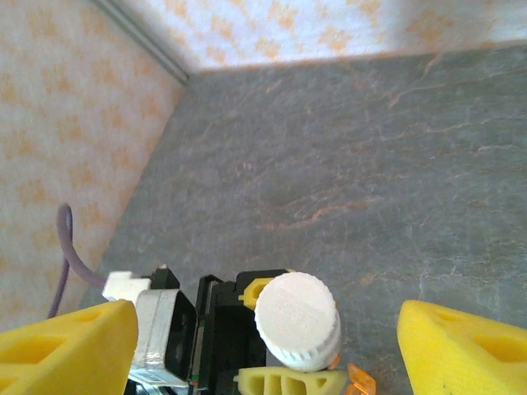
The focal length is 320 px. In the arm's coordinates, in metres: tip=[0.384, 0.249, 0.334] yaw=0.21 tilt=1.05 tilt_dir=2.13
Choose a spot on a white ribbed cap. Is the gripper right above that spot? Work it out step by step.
White ribbed cap: at (297, 318)
Spot straight below the gripper: (421, 354)
Gap right in the picture ≈ -0.022 m
Gap up in the picture ≈ 0.009 m
Picture right, in the arm's axes = (cos(yaw), sin(yaw)) = (cos(0.21), sin(0.21)) = (0.978, 0.208)
Picture up, in the arm's axes = (-sin(yaw), cos(yaw)) = (-0.208, 0.978)
Move = gap right × picture right + gap up × picture up = -0.022 × (0.978, 0.208) + 0.009 × (-0.208, 0.978) = (-0.023, 0.004) m
New position = tip + move = (0.384, 0.249) + (-0.023, 0.004) = (0.361, 0.253) m
Length of the move = √((-0.023)² + 0.004²) = 0.023 m
Lined up (within 0.02 m)? 0.023 ≥ 0.02, so no
